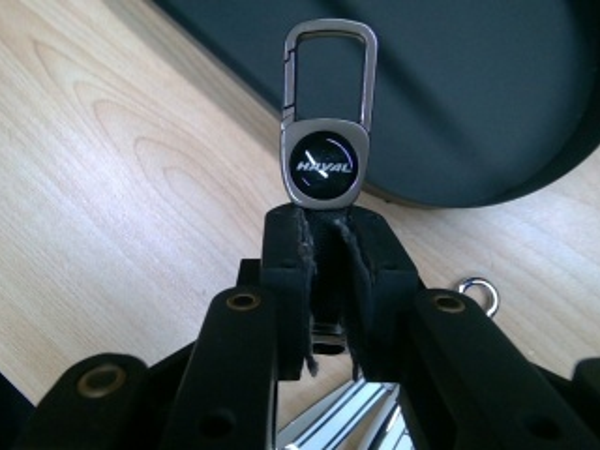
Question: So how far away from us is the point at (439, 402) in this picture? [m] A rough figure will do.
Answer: ~0.06 m

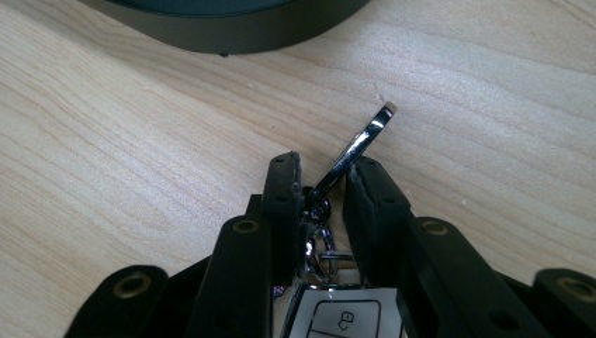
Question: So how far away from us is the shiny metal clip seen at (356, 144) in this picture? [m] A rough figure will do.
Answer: ~0.11 m

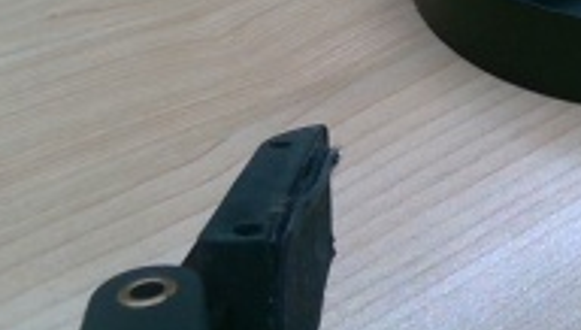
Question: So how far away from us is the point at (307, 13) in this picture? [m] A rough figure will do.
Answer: ~0.24 m

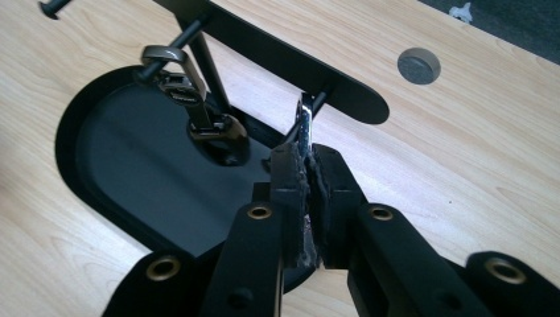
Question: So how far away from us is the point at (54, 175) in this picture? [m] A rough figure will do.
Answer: ~0.30 m

